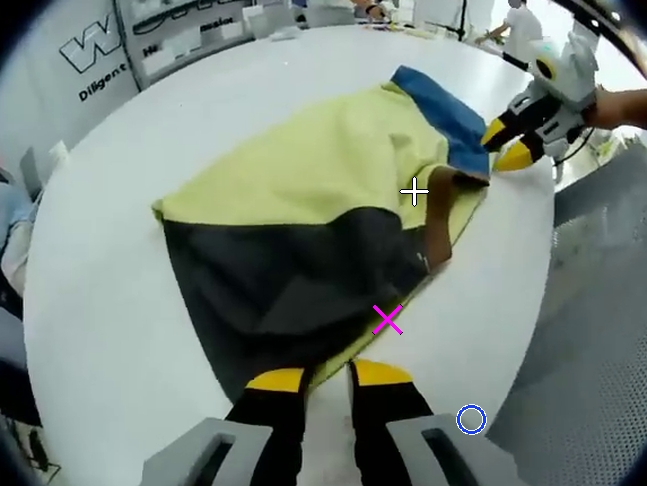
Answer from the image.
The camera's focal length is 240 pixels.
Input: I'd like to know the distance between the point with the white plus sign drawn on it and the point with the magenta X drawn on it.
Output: 98 mm
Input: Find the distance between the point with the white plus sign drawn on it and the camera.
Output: 169 mm
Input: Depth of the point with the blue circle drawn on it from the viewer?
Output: 93 mm
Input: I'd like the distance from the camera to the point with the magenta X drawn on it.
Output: 127 mm
